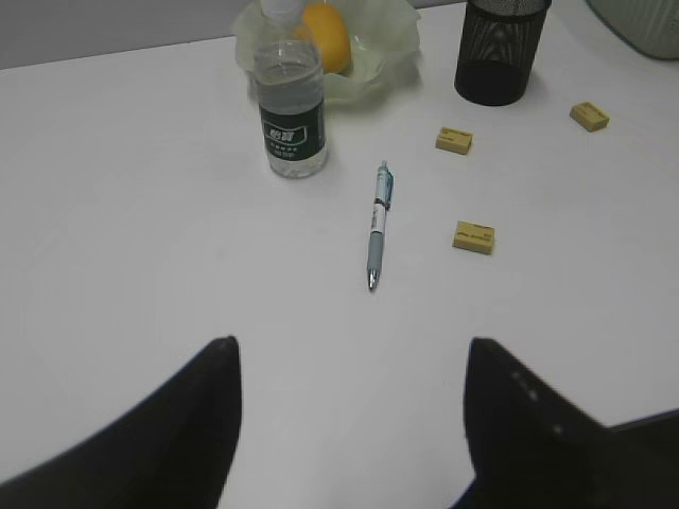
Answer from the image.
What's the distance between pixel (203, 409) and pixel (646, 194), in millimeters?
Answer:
Roughly 494mm.
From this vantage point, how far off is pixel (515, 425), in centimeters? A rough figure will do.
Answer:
Estimated at 9cm.
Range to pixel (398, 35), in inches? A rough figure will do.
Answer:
It's roughly 24in from the lens.
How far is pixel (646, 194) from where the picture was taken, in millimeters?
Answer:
Roughly 477mm.
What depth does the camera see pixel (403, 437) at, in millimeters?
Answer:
Pixel (403, 437) sits about 346mm away.
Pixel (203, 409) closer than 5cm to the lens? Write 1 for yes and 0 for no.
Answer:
0
